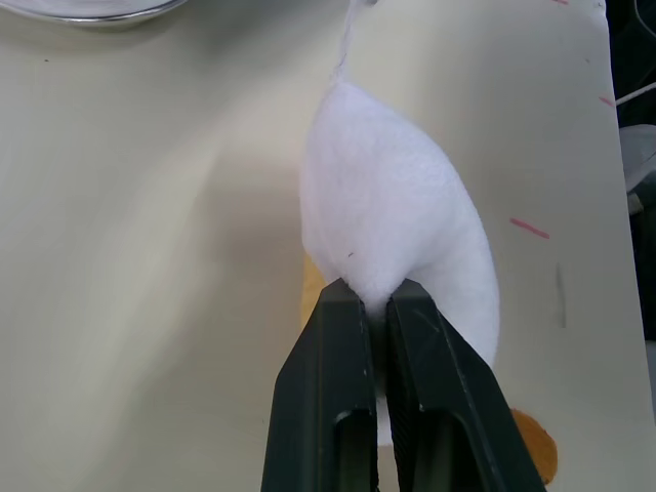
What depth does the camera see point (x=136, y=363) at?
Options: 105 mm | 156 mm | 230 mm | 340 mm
105 mm
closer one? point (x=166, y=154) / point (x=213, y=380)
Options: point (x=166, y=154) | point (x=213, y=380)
point (x=213, y=380)
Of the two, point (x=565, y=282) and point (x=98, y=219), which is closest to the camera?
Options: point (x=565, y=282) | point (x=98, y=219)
point (x=98, y=219)
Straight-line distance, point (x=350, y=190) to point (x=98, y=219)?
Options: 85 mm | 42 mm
85 mm
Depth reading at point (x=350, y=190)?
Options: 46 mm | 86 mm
86 mm
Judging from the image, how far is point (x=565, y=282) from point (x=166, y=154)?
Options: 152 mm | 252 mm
152 mm
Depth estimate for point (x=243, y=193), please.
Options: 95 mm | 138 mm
138 mm
